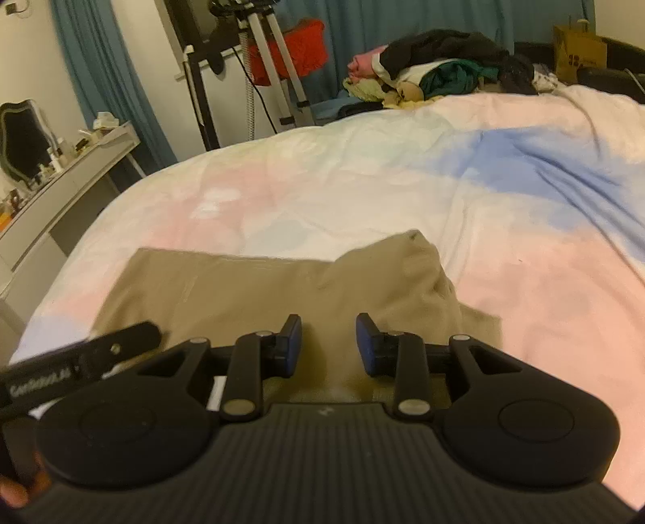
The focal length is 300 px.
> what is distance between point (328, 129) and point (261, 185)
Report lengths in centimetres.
16.0
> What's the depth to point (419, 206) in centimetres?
26.7
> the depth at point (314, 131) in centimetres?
47.1
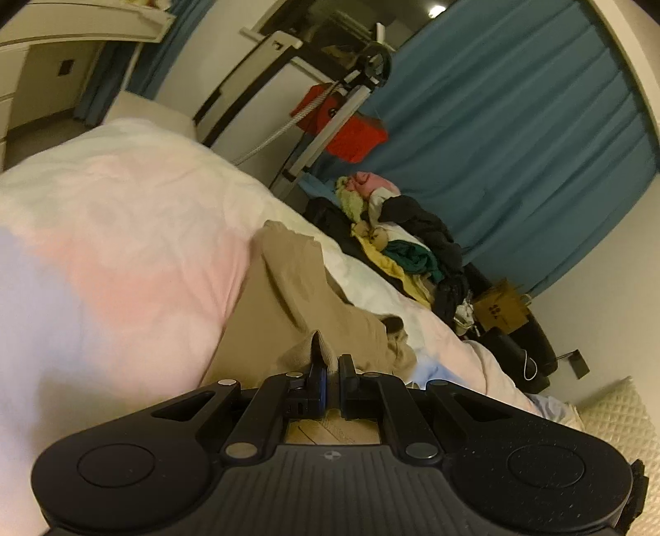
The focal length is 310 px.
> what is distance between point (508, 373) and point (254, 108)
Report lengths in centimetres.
172.4
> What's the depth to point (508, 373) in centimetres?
119.3
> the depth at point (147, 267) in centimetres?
27.7
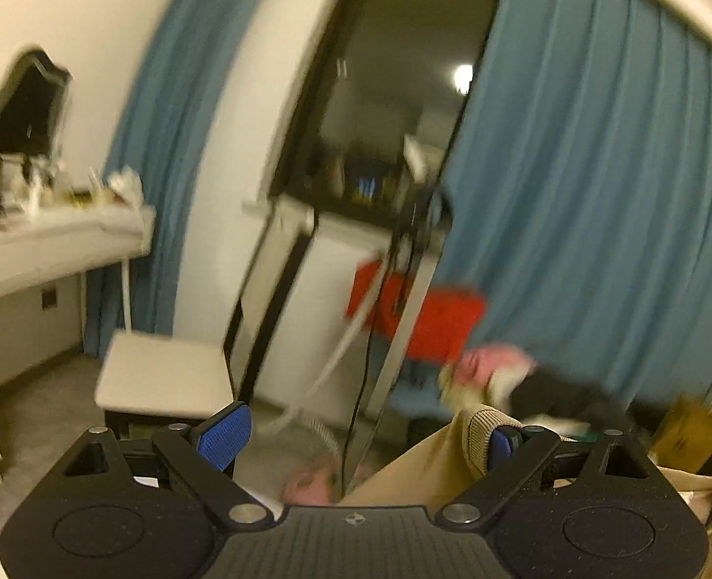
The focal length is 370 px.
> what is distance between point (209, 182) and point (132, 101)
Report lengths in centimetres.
48.4
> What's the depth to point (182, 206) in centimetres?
123.9
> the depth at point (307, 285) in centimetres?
129.4
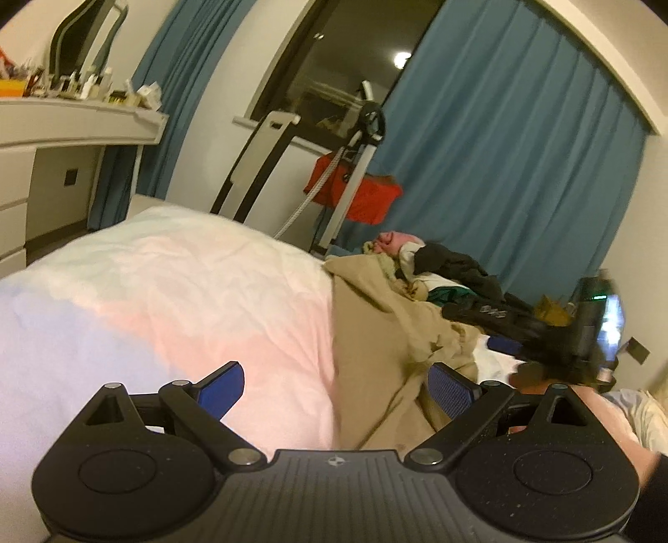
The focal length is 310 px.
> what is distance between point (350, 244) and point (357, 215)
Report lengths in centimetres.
30.5
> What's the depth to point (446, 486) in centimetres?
4.9
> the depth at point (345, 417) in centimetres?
25.8
